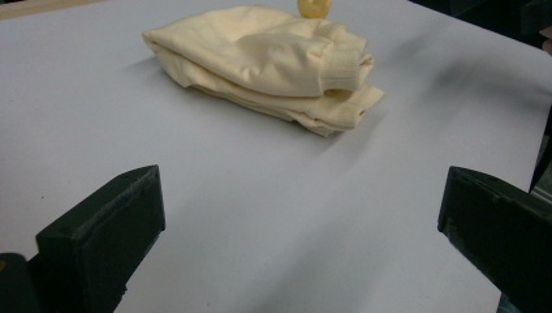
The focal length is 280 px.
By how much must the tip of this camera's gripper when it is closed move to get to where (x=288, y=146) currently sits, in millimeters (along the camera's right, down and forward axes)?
(1, -16, 127)

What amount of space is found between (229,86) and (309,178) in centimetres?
10.0

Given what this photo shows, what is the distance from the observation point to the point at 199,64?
0.784 ft

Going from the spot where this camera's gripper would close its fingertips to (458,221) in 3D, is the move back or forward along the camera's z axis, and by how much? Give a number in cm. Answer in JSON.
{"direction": "back", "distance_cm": 3.5}

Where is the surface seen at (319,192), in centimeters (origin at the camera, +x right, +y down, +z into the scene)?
(3.3, 2.7, 21.3)

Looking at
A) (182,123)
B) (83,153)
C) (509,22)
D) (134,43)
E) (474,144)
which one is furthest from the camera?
(509,22)

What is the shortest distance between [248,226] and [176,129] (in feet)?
0.350

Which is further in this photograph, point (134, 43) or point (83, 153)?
point (134, 43)

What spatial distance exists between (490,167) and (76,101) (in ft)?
1.224

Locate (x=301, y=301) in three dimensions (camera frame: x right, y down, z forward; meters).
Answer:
(0.014, 0.083, 0.161)

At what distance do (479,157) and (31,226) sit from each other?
1.161ft

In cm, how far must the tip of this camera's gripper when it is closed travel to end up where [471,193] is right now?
5.8

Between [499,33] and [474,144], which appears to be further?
[499,33]

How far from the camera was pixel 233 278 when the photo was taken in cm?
16.4

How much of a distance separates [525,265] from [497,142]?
27.6 cm

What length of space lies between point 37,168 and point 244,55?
0.183 meters

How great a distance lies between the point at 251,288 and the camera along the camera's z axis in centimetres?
16.2

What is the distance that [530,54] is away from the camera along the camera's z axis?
42.6 centimetres

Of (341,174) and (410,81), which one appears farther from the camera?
(410,81)

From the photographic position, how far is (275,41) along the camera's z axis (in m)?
0.229

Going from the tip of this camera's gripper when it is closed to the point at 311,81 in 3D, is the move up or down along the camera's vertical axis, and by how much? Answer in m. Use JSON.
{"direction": "up", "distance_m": 0.062}

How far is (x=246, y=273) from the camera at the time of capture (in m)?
0.168

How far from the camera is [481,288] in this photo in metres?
0.179

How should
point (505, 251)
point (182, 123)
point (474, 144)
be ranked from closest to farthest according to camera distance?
point (505, 251), point (182, 123), point (474, 144)

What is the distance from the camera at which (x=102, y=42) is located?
1.003 feet

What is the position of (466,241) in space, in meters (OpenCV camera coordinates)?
(0.052, 0.023, 0.076)

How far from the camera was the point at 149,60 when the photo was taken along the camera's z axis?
0.295 meters
